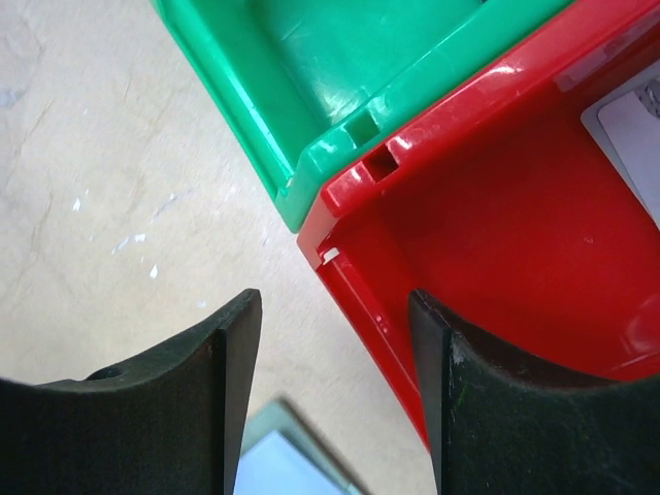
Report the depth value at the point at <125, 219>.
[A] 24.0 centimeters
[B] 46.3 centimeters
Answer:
A
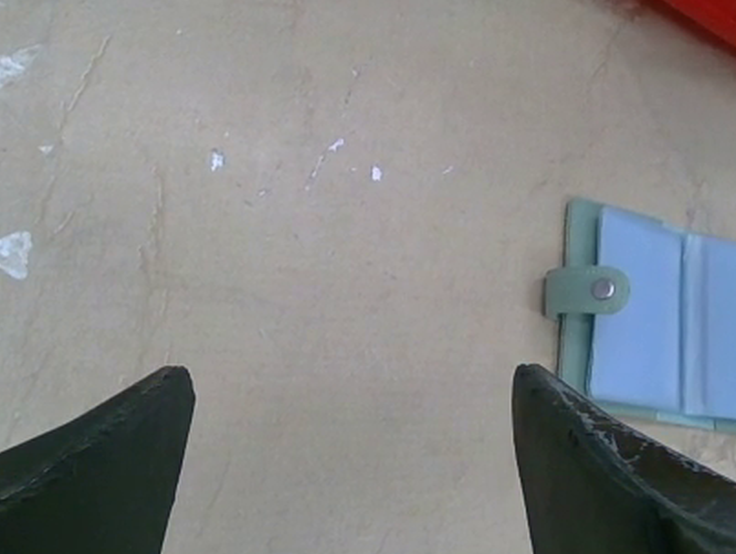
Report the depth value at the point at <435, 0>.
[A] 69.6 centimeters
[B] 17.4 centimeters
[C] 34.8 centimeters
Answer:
C
